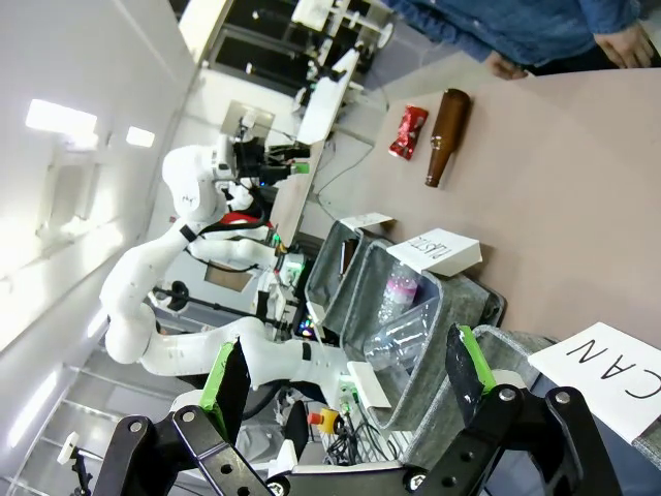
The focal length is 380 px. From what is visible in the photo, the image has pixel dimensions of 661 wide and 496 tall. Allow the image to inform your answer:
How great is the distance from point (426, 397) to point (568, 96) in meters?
0.419

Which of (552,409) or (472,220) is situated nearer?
(552,409)

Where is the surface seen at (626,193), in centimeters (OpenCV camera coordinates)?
(29.2, -6.3, 27.6)

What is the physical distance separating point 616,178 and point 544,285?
14.5 cm

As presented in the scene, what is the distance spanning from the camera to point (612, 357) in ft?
0.674

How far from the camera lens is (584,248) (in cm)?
32.6

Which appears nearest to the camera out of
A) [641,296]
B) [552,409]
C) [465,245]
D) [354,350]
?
[552,409]

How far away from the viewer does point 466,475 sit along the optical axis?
0.230 ft

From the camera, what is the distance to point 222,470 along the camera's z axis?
8.1cm

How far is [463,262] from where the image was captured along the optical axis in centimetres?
47.4

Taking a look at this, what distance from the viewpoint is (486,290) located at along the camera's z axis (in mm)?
455

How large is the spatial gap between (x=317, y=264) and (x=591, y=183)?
610 mm

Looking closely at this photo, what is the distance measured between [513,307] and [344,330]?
31.9cm

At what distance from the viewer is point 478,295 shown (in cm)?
42.6

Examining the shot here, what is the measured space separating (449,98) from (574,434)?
0.655m

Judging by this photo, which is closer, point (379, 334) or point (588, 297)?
point (588, 297)

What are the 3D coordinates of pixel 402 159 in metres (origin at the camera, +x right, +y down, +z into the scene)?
(0.188, -0.239, 0.870)

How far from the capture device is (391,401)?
530mm

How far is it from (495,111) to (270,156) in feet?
1.466

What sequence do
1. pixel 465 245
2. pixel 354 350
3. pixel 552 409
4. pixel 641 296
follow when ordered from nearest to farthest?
pixel 552 409 → pixel 641 296 → pixel 465 245 → pixel 354 350

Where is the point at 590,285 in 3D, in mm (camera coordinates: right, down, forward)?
(265, 26, 310)

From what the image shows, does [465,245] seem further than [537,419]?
Yes

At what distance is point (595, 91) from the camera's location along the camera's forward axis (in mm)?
322
